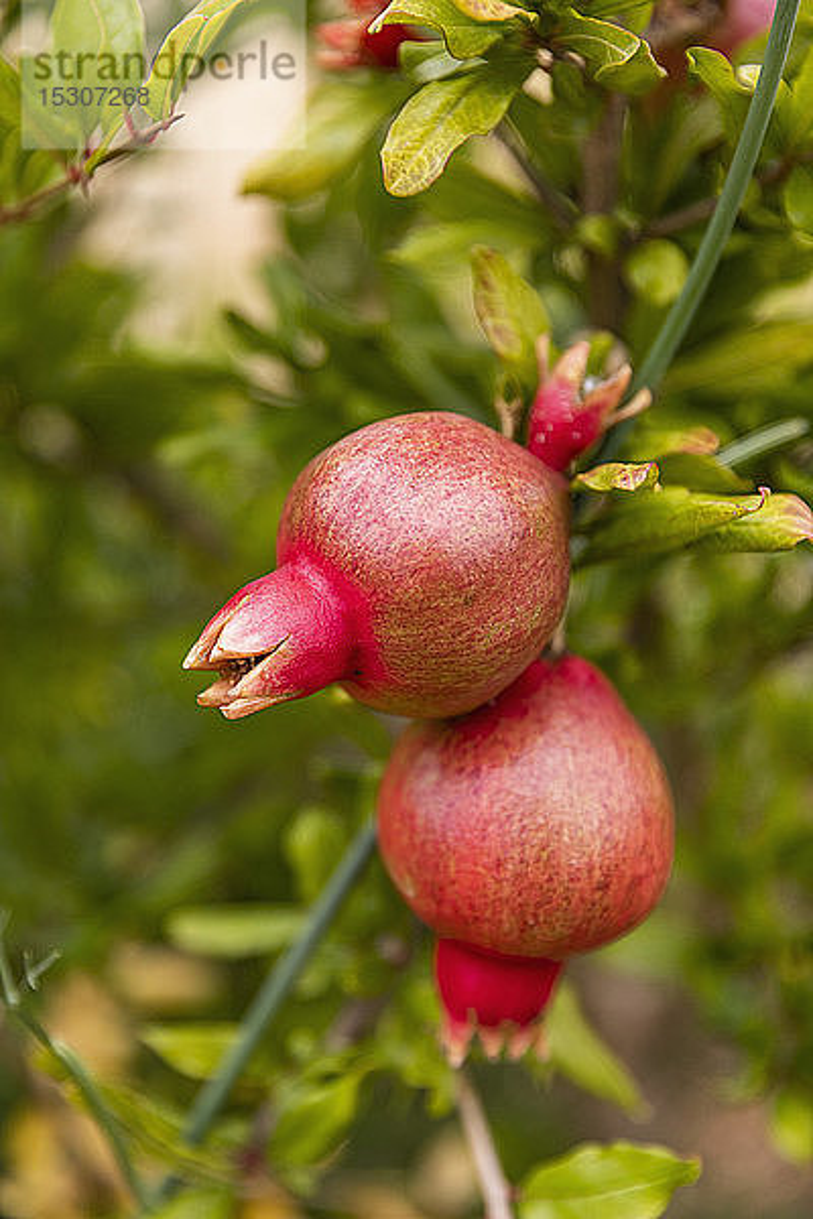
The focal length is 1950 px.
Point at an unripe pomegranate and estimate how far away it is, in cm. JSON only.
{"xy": [525, 840], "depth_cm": 34.4}
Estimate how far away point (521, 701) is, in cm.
35.7
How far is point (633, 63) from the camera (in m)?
0.35
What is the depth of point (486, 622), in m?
0.33
